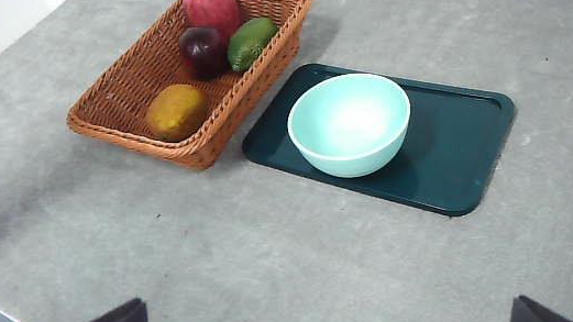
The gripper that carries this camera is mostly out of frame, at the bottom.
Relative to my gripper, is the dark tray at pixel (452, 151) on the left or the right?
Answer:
Relative to the gripper, the dark tray at pixel (452, 151) is on the right.
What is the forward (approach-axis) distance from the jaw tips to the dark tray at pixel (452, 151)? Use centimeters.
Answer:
The forward distance from the fingertips along the gripper's axis to the dark tray at pixel (452, 151) is 37.6 centimeters.
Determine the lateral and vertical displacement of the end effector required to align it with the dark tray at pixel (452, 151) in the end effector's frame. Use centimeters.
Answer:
The sideways and vertical offset from the gripper's axis to the dark tray at pixel (452, 151) is 12.4 centimeters right and 6.8 centimeters down.
